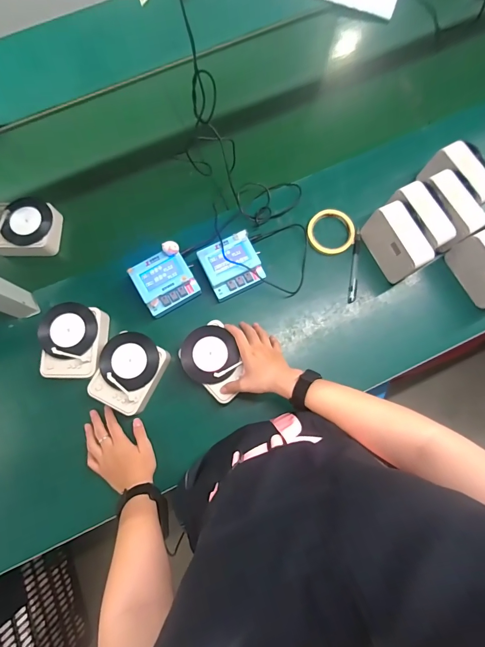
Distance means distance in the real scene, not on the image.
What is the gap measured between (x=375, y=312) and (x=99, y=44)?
89.5cm

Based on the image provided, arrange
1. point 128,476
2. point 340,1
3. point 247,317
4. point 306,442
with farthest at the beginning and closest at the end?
point 340,1, point 247,317, point 128,476, point 306,442

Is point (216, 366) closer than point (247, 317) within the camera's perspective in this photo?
Yes

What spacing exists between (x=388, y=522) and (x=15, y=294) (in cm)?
64.0

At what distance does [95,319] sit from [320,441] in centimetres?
43.7

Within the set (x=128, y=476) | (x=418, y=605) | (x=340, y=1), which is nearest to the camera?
(x=418, y=605)

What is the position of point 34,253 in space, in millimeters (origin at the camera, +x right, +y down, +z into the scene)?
(-414, -139, 655)

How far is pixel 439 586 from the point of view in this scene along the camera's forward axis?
0.584 feet

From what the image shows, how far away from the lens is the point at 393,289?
0.645 meters

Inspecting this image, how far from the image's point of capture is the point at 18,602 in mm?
925

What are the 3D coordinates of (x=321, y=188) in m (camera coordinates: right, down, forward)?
(0.166, -0.284, 0.692)

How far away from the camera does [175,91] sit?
2.674 feet

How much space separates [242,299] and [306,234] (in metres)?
0.186

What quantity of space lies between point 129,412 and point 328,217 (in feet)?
1.749

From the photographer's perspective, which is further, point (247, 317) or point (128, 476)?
point (247, 317)

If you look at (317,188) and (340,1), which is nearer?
(317,188)

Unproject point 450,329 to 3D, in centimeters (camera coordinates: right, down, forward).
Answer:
(41.2, 1.1, 65.2)

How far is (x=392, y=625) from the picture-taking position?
6.44 inches

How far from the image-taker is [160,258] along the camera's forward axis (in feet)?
2.011

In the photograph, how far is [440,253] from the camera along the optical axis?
0.656m

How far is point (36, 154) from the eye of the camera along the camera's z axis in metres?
0.817

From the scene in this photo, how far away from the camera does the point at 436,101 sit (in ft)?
2.638

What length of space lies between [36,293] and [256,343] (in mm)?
435
